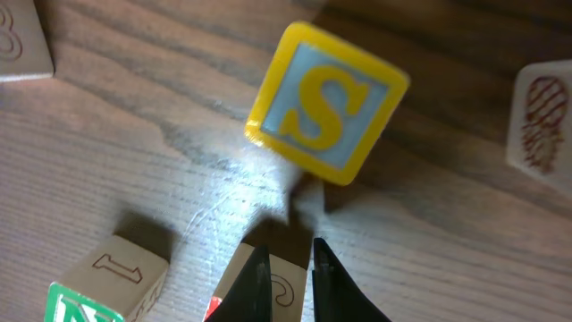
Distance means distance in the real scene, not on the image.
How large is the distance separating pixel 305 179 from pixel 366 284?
2.01 inches

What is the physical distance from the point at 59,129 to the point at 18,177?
0.118 ft

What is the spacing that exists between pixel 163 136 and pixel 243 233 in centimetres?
4.9

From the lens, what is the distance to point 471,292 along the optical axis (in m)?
0.109

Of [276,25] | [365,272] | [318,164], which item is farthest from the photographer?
[365,272]

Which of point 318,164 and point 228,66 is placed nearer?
point 318,164

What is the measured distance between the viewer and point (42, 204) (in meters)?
0.131

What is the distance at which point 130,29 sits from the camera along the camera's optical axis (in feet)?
0.328

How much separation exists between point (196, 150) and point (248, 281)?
58mm

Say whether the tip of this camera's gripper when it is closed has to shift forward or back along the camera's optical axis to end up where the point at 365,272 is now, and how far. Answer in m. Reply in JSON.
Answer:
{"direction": "forward", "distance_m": 0.019}

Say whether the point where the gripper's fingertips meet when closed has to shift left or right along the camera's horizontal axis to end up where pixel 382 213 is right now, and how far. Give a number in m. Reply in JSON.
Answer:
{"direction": "right", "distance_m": 0.036}

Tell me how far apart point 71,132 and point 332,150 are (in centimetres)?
10.9

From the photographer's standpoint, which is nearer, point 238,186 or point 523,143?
point 523,143

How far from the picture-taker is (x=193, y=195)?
0.382 feet

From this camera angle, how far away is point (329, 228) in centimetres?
11.1

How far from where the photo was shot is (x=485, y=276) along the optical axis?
0.349 feet

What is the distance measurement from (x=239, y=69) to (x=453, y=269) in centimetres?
10.7

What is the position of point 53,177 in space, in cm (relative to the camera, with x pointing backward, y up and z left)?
(-12.5, -0.8, 10.1)

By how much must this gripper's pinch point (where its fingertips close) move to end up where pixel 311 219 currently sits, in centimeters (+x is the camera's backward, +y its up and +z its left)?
(-1.6, 1.2, -1.1)

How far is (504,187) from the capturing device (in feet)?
0.313

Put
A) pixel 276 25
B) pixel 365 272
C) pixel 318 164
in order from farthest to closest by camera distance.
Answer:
pixel 365 272 > pixel 276 25 > pixel 318 164

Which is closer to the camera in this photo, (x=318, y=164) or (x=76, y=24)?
(x=318, y=164)

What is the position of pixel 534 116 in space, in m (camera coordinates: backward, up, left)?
(-0.078, 0.012, -0.068)

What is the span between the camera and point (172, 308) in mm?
138

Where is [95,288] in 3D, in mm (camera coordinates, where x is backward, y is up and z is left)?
(-105, -47, 69)

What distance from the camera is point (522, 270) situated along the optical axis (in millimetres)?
103

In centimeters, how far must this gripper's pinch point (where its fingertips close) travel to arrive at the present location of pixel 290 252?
2.3
